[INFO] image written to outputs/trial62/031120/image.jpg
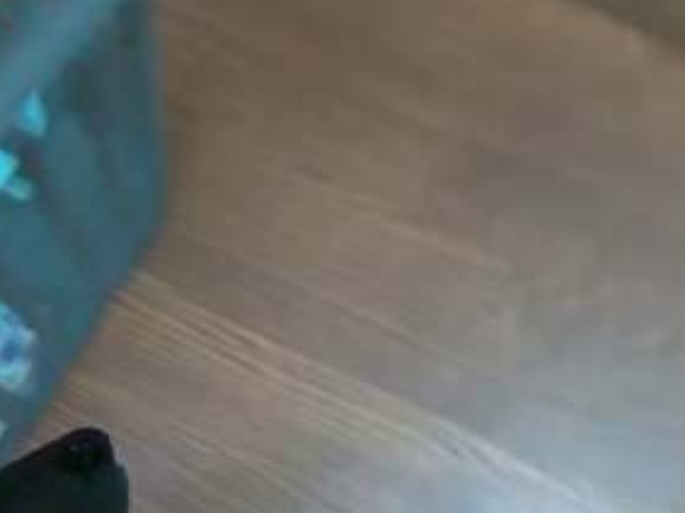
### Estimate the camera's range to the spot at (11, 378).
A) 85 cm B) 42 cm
B

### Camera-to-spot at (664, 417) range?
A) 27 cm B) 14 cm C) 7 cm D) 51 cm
D

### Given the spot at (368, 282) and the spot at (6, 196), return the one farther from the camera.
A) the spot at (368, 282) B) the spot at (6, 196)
A

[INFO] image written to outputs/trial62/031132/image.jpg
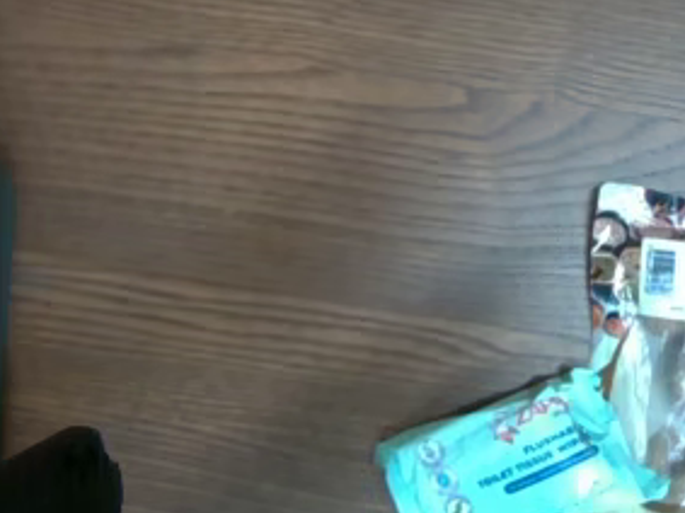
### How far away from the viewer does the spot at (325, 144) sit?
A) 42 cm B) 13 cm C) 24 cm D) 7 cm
A

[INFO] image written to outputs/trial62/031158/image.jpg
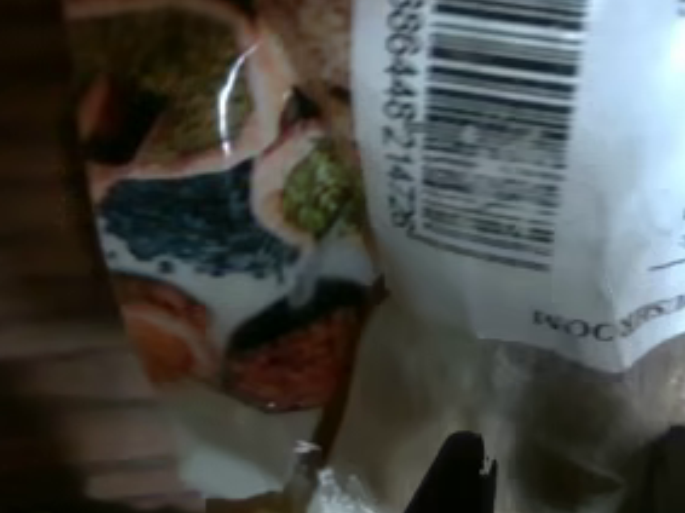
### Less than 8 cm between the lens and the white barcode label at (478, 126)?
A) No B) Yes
B

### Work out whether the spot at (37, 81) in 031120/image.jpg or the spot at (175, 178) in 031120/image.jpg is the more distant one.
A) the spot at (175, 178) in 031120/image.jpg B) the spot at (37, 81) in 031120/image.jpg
A

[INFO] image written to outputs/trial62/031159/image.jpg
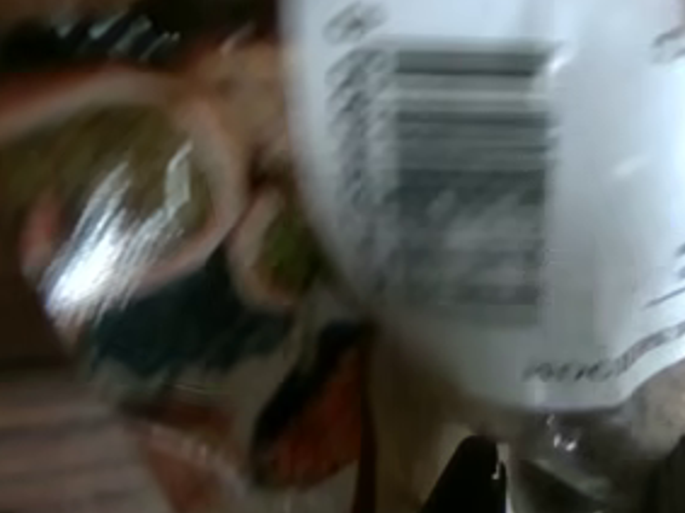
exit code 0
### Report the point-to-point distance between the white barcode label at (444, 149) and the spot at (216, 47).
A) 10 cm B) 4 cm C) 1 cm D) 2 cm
D

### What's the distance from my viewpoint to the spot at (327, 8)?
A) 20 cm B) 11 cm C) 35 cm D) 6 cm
D

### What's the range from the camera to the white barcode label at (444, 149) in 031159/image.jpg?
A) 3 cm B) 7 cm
B

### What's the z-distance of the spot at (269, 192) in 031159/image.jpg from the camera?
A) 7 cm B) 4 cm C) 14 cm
A

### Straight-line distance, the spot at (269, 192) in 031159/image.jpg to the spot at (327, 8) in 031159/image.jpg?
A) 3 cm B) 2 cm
B

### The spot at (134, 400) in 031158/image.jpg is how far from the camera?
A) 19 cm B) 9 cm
B

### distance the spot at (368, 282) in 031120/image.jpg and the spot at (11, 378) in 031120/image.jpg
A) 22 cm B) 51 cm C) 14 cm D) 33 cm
A

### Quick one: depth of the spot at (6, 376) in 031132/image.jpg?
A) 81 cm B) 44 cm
B

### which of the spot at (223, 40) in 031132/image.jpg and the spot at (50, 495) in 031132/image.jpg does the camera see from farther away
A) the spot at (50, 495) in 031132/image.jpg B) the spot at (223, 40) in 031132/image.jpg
B

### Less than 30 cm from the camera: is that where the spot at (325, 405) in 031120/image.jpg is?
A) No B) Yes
A

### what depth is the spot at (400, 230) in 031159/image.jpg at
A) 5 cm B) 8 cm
B

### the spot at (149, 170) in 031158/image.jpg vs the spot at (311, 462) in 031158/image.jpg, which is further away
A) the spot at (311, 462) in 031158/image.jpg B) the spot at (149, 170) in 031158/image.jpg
A

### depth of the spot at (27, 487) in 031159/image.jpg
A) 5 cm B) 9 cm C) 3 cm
B

